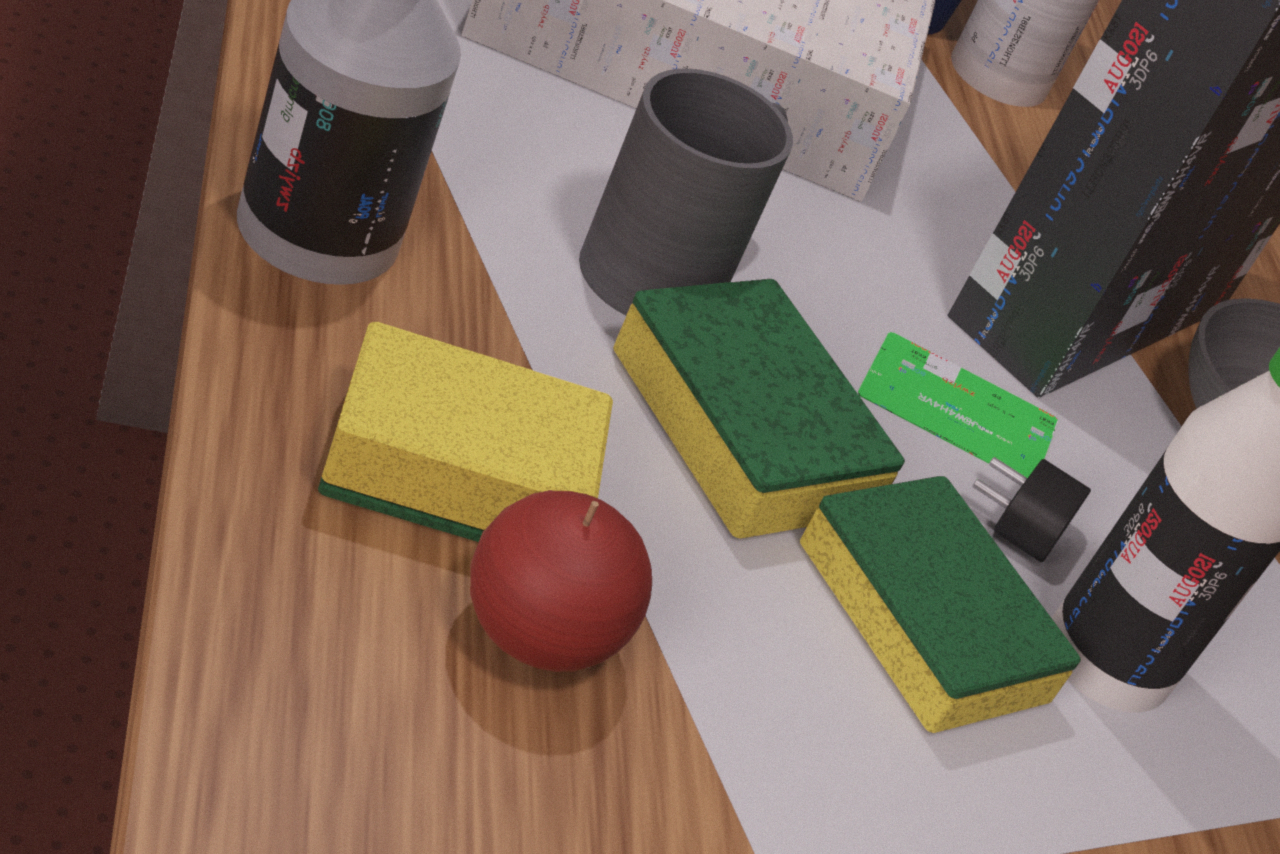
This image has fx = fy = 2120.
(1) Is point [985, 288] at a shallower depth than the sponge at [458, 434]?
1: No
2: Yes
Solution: 1: No
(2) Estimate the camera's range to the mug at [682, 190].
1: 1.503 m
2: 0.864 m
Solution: 2: 0.864 m
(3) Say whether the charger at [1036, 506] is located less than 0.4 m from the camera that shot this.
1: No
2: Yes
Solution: 1: No
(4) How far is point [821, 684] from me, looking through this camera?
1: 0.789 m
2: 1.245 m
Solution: 1: 0.789 m
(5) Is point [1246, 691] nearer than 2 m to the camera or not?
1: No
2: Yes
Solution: 2: Yes
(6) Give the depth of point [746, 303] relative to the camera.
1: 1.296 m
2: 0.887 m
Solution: 2: 0.887 m
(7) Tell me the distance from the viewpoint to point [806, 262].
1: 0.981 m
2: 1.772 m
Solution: 1: 0.981 m
